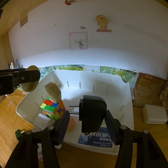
The camera sees the colour cube at 53,109 at a depth of twenty centimetres.
The camera is separated from point 74,23 by twenty-three centimetres.
The distance from the camera to the black plug adapter at 92,113 is ten centimetres.
In this image, the depth of point 64,57 is roughly thirty-two centimetres.
Checking point 89,29 against point 109,116, the farther from the camera turns out to be point 89,29.
The photo places point 37,55 at a depth of thirty-five centimetres.
The Euclidean distance from the black plug adapter at 92,113 to point 64,57 measures twenty-eight centimetres.
